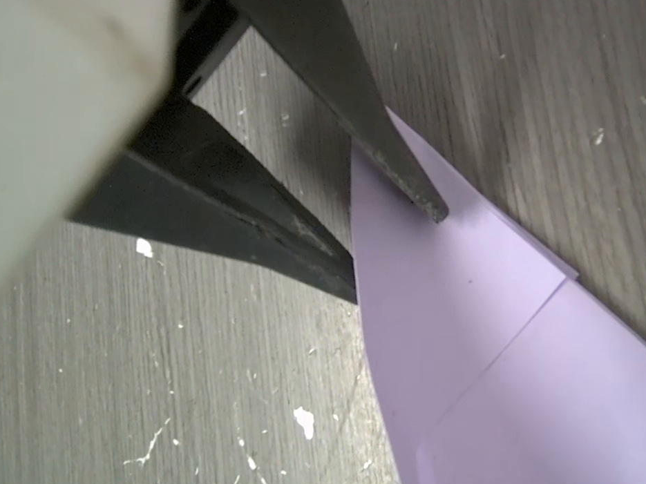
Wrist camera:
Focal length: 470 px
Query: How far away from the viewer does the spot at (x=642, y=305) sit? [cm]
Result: 11.1
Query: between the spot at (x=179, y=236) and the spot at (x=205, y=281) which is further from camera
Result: spot at (x=205, y=281)
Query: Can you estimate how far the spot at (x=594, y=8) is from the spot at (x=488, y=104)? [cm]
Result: 4.0
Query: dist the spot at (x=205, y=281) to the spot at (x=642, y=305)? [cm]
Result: 16.1
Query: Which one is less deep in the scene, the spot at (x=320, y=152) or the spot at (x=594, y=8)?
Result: spot at (x=594, y=8)
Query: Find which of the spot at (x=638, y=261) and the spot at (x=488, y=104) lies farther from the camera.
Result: spot at (x=488, y=104)
